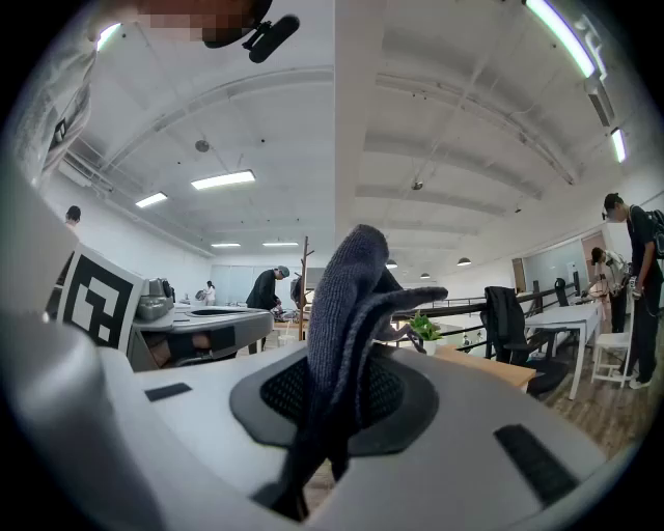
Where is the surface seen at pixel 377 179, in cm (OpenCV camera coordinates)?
(92.0, -185.8, 320.1)

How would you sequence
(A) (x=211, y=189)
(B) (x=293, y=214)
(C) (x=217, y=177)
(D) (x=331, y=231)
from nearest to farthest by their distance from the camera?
(C) (x=217, y=177), (A) (x=211, y=189), (B) (x=293, y=214), (D) (x=331, y=231)

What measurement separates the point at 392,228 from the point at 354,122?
445.0 centimetres

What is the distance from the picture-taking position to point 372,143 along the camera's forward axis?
230.7cm

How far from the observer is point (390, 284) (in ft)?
0.32

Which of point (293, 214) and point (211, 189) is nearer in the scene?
point (211, 189)

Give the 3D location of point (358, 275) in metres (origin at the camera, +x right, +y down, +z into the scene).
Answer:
(0.012, 0.006, 0.083)

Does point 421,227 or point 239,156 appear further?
point 421,227

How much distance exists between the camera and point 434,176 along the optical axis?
2.91m

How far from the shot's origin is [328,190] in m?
3.61

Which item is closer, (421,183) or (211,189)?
(421,183)

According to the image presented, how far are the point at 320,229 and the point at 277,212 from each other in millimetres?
1561

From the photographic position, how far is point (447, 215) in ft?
13.82

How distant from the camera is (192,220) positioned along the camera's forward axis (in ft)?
13.63

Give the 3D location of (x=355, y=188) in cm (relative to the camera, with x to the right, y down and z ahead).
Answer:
(19.5, -75.1, 147.5)

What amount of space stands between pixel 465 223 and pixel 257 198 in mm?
6618

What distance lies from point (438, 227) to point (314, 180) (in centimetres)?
431.2

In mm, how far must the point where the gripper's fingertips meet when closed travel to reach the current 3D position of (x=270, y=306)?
2493

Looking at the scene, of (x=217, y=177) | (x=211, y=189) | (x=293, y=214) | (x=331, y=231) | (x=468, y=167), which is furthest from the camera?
(x=331, y=231)

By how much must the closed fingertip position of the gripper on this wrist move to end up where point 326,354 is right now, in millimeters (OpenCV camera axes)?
(2, -7, -34)

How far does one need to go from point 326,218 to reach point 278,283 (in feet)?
9.77

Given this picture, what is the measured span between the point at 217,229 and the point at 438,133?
22.475 feet

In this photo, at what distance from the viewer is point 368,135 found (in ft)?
7.05

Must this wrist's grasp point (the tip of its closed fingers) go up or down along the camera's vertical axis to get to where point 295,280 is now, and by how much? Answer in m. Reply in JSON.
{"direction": "down", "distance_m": 0.108}

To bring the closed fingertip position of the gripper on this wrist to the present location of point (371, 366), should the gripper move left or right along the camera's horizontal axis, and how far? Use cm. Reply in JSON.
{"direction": "right", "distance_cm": 2.7}

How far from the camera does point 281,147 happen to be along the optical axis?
7.900ft

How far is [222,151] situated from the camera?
2.23m
